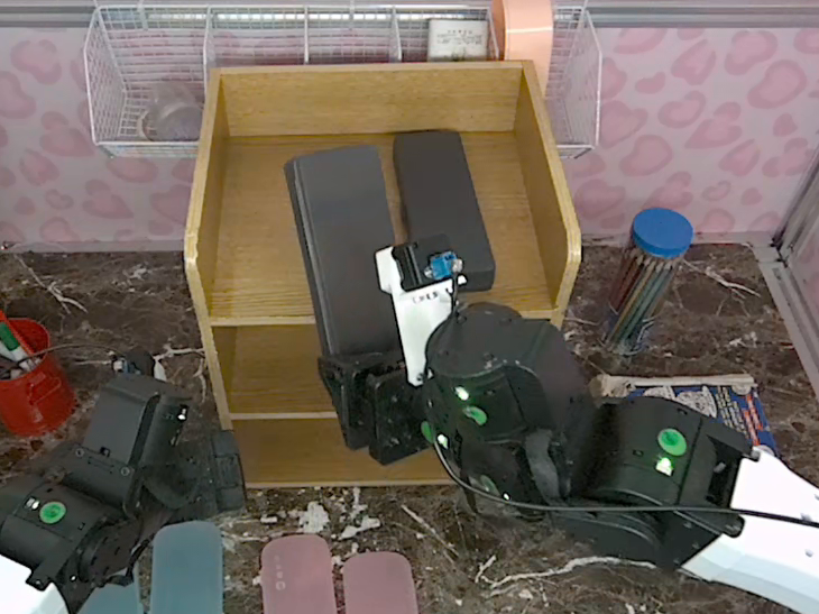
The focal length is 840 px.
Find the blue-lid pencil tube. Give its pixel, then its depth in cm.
(662, 237), 96.4 cm
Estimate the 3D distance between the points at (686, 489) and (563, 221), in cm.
31.3
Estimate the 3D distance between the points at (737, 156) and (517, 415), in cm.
89.1
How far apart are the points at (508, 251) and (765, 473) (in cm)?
37.6
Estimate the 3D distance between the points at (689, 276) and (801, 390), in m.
0.217
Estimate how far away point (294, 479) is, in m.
0.982
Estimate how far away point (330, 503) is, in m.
0.973
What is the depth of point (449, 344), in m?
0.457
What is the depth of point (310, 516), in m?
0.962
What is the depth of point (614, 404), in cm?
48.5
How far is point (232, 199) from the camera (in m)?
0.834
